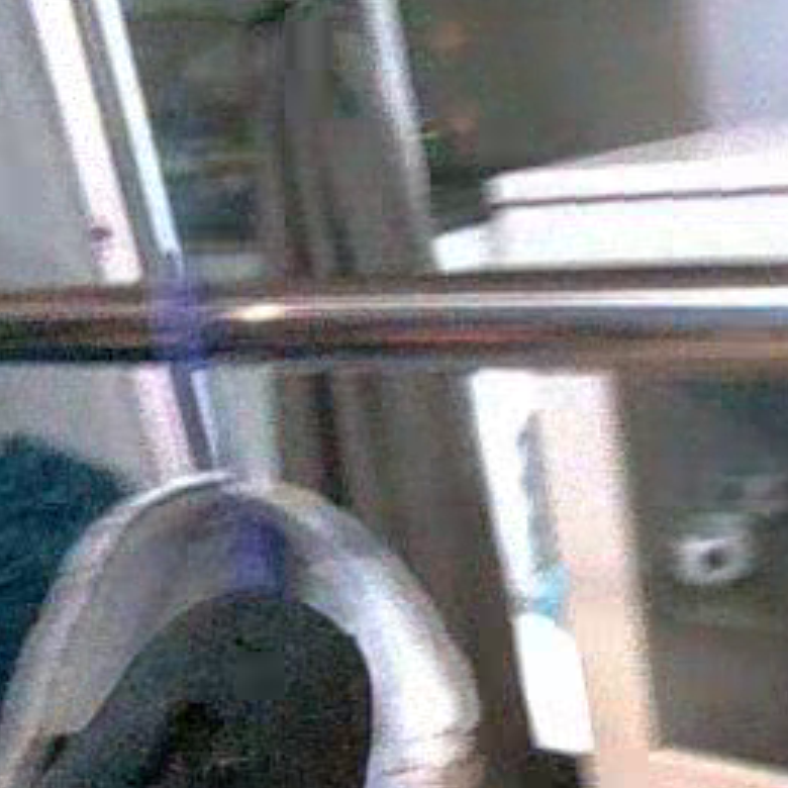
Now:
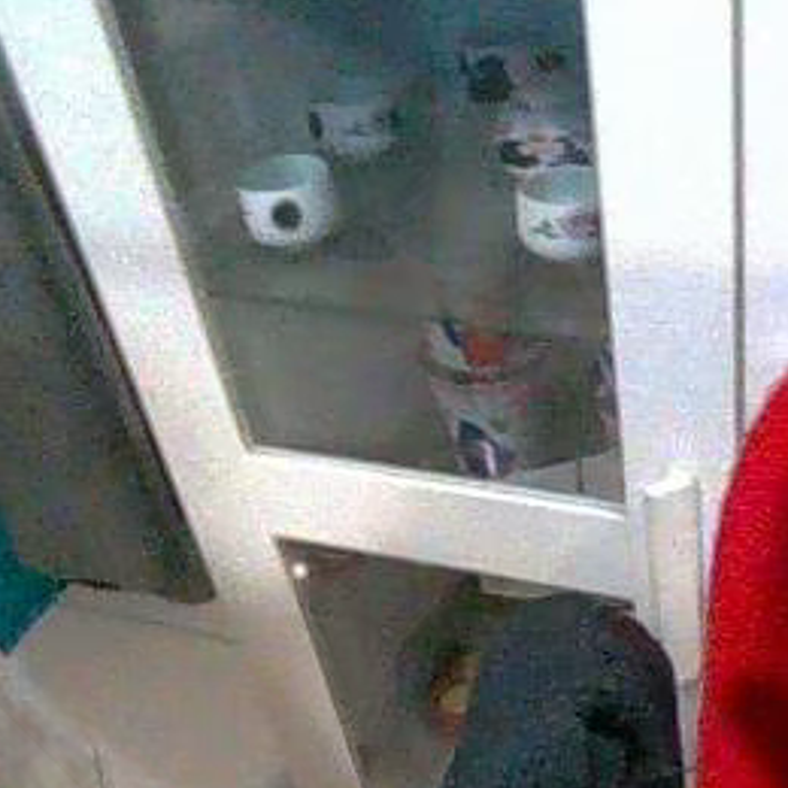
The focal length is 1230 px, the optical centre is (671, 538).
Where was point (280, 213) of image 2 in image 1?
[707, 558]
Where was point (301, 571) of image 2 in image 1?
out of view
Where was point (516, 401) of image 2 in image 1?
out of view
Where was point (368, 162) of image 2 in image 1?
[770, 522]
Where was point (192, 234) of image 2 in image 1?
[643, 571]
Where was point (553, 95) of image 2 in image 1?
out of view
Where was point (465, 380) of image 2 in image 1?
out of view
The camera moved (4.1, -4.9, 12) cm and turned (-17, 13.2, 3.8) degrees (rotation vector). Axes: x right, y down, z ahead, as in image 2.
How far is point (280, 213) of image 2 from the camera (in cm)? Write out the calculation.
Match in image 1: (707, 558)
Lens distortion: small
With the camera's turn undone = (707, 558) rotated by (17, -13.2, -3.8) degrees = (402, 186)
Disparity in x = 402 − 280 = 122 px
Pixels from centre = 402 − 671 = -269 px
Depth = (focal length × move right − pixels from centre × move ahead) / disparity = (1230 × 4.1 − (-269) × 12) / 122 = (5043 − (-3228)) / 122 = 8271 / 122 = 67.8 cm
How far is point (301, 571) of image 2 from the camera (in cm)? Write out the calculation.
Match in image 1: out of view, so can't triangulate
Estimated depth ≈ 80.8 cm
